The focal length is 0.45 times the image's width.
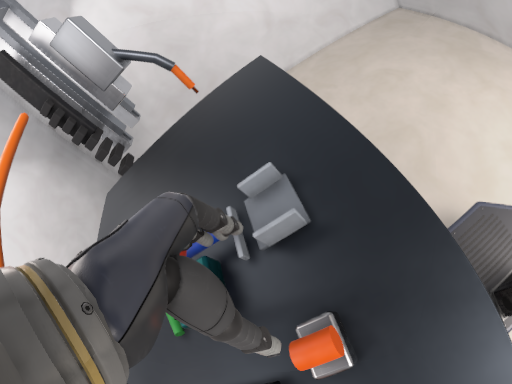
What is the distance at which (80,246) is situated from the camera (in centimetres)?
160.9

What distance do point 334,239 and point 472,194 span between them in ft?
3.447

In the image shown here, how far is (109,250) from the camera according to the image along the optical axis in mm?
71

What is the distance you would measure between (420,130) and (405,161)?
258 mm

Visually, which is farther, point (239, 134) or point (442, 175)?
point (442, 175)

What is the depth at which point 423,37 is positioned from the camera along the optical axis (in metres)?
1.413

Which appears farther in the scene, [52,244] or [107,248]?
[52,244]

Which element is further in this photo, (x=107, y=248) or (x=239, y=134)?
(x=239, y=134)

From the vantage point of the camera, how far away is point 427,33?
4.608 ft

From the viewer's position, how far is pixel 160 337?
17.79 inches

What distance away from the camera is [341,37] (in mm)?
2082

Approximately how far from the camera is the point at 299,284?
356 mm

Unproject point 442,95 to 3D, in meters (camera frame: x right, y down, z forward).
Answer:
(1.271, -0.658, 1.106)

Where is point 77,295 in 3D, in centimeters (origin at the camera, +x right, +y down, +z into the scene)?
(-5.1, 3.0, 4.7)

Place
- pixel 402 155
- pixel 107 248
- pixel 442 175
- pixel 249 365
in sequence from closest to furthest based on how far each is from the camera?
pixel 107 248 → pixel 249 365 → pixel 442 175 → pixel 402 155

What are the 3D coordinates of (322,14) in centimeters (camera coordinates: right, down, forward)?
(70.3, -187.5, 185.4)

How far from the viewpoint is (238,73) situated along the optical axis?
0.936 m

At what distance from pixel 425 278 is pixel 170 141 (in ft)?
3.297

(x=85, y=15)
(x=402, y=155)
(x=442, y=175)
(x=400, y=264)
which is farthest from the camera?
(x=85, y=15)

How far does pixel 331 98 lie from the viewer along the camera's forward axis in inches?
66.05

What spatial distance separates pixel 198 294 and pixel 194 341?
1.393 ft

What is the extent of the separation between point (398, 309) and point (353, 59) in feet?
7.203

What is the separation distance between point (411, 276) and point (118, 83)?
1680 mm
